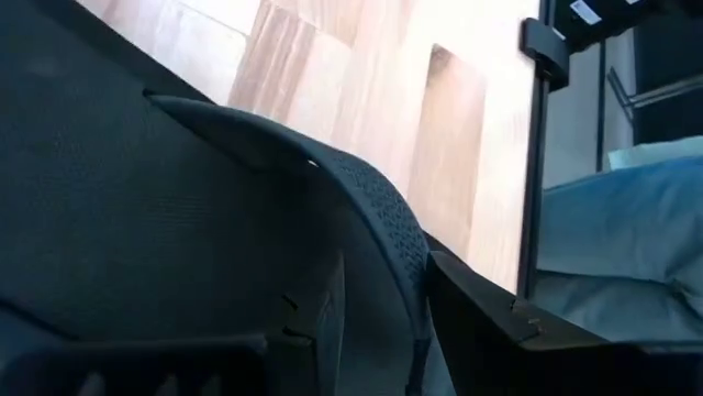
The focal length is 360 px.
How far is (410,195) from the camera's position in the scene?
0.181 metres

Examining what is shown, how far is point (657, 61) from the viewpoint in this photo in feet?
6.717

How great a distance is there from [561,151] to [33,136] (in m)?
1.985

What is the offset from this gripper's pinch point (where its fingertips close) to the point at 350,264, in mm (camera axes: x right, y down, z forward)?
(-12, 7, 42)

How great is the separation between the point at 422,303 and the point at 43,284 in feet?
0.367

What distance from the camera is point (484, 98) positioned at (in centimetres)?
22.0

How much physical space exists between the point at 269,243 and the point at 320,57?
0.088m

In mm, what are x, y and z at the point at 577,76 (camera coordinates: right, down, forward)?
(1206, -682, 1905)

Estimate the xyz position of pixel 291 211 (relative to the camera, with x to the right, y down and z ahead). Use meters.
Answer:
(-0.025, 0.004, 0.144)

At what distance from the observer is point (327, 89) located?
0.165 metres

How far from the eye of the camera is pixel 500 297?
2.97 inches

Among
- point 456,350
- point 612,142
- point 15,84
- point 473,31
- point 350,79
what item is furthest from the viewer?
point 612,142

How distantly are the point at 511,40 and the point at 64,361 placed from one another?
0.277 meters

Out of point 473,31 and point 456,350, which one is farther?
point 473,31

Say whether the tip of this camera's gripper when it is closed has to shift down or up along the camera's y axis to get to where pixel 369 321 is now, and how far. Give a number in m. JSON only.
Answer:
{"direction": "down", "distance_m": 0.032}

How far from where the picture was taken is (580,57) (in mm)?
1952

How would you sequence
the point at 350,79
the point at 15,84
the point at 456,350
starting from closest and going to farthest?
the point at 456,350 → the point at 15,84 → the point at 350,79

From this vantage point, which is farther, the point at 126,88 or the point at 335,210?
the point at 335,210

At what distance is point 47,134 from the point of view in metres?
0.109

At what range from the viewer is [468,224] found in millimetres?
199

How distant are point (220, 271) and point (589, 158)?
84.82 inches

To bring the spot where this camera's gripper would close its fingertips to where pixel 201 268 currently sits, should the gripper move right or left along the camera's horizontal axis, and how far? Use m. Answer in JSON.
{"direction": "left", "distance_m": 0.065}

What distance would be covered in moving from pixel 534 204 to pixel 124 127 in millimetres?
225

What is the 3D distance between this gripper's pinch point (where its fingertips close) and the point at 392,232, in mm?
16

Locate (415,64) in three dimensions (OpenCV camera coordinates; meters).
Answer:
(0.034, -0.076, 0.195)

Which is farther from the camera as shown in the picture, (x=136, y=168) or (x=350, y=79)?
(x=350, y=79)

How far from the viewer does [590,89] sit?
6.381ft
